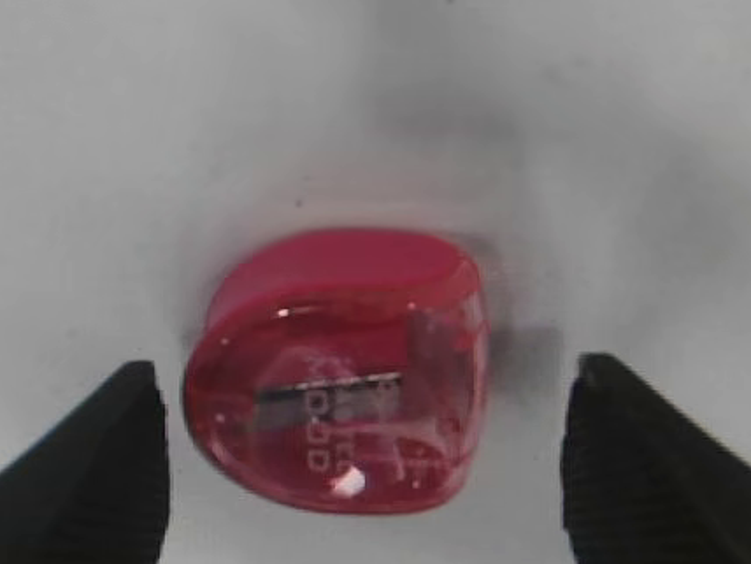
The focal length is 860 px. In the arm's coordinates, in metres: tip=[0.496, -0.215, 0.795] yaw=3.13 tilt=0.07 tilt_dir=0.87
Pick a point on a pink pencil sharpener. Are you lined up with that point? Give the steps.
Pink pencil sharpener: pixel (332, 371)
Going straight down, the gripper lands at: (359, 383)
Gap right in the picture ≈ -0.003 m
Gap up in the picture ≈ 0.008 m
Picture right, in the arm's axes = (cos(yaw), sin(yaw)) = (cos(3.13), sin(3.13)) = (-1.000, 0.012)
Picture up, in the arm's axes = (-sin(yaw), cos(yaw)) = (-0.012, -1.000)
Move = gap right * picture right + gap up * picture up = -0.003 * (-1.000, 0.012) + 0.008 * (-0.012, -1.000) = (0.003, -0.008) m
Goal = tip + move = (0.496, -0.215) + (0.003, -0.008) = (0.499, -0.223) m
Length of the move = sqrt(0.003^2 + (-0.008)^2) = 0.009 m
Lined up (within 0.02 m)? 0.009 < 0.02, so yes
